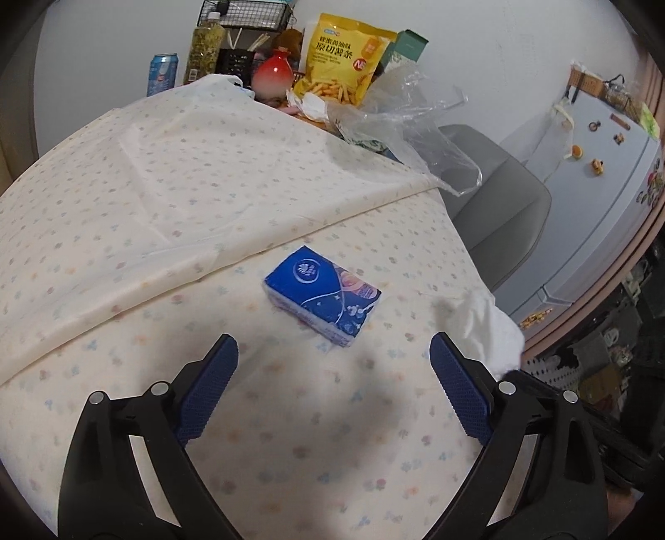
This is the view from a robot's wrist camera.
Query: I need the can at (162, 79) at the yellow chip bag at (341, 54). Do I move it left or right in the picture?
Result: right
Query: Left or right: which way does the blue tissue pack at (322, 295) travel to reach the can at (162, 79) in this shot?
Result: left
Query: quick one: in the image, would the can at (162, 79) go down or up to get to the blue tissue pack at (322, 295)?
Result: down
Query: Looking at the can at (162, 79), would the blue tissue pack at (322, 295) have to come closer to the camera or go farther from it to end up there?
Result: farther
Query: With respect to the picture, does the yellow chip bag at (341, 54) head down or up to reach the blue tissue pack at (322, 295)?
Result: down
